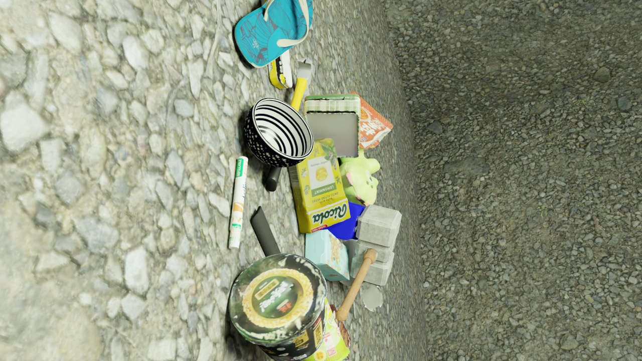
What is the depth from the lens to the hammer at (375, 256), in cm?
94.6
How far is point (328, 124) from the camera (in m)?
0.968
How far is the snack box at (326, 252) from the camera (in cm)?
100.7
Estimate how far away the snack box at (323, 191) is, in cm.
94.5
